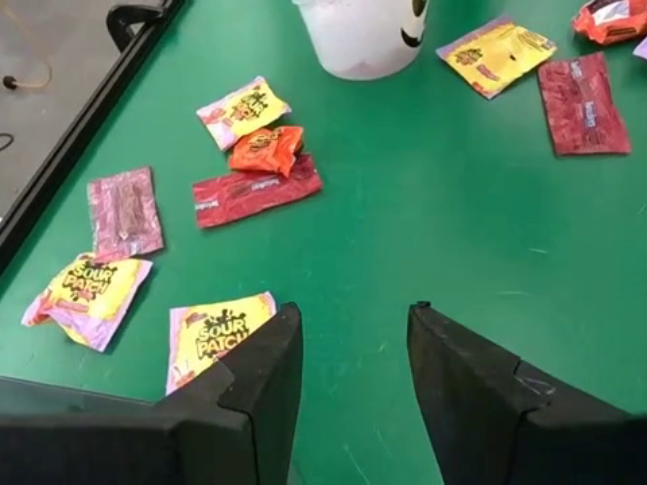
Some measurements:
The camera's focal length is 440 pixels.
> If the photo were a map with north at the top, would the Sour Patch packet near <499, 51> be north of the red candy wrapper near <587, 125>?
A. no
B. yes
B. yes
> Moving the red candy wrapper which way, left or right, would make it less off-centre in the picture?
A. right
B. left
B. left
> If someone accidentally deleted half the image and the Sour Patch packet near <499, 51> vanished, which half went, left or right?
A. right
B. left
A. right
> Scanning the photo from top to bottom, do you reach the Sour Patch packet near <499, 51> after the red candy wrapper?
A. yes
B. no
B. no
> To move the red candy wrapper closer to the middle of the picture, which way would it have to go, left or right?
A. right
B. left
B. left
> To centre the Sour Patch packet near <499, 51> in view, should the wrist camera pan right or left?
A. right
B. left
A. right
